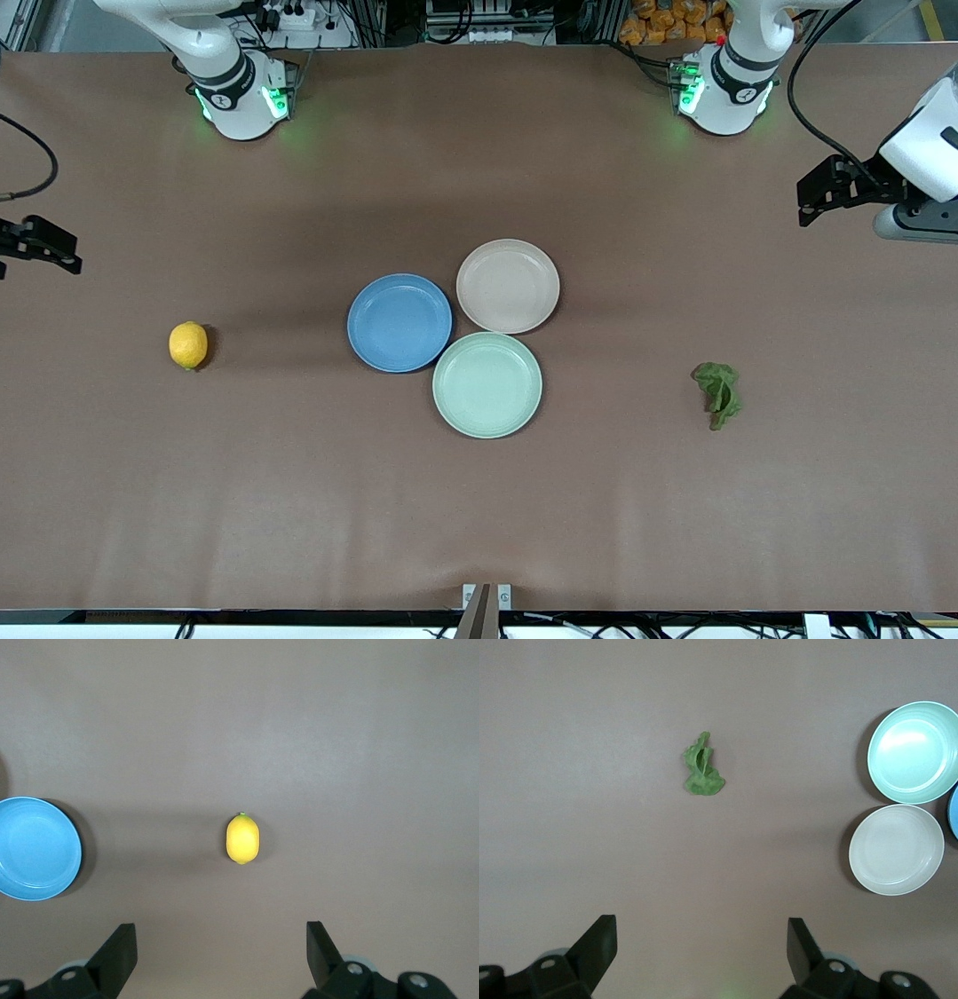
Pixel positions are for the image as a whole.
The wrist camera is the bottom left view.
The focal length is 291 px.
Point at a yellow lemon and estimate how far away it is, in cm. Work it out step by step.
Location: (243, 837)
Opposite edges: (243, 812), (243, 864)
Apparent size = 864 - 812 = 52 px
True size ~ 9.3 cm
Depth = focal length * true size / apparent size = 291 * 9.3 / 52 = 52.0 cm
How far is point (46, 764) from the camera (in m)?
0.538
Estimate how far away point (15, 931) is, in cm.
58.2
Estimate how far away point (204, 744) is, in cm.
53.5
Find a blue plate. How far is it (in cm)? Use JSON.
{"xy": [37, 848], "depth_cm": 54.9}
